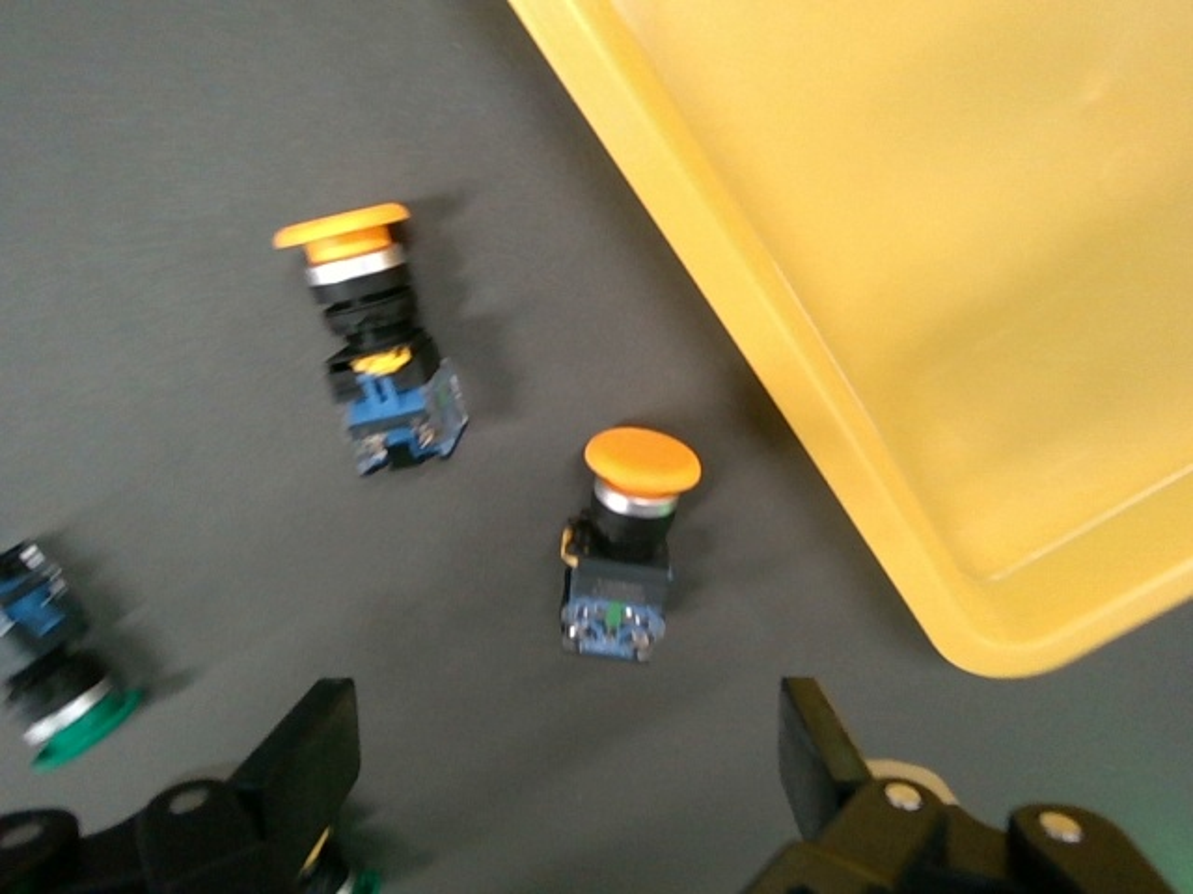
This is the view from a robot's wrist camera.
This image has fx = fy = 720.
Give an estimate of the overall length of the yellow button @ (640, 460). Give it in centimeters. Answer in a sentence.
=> The maximum extent of the yellow button @ (640, 460) is roughly 3.8 centimeters.
